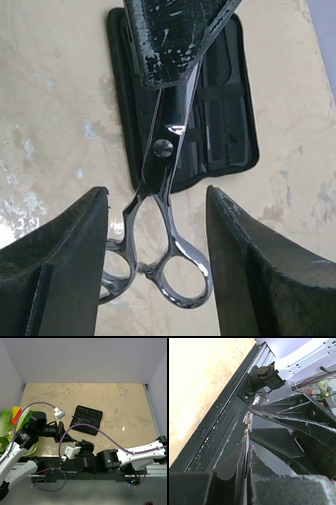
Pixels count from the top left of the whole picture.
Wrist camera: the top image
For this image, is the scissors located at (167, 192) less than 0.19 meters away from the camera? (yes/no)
yes

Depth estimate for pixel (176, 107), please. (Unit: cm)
12.5 centimeters

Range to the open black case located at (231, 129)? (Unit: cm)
53.3 centimeters

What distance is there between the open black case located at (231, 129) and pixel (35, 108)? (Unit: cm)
27.0 centimeters

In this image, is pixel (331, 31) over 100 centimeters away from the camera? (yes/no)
no

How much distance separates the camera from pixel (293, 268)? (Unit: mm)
74 millimeters

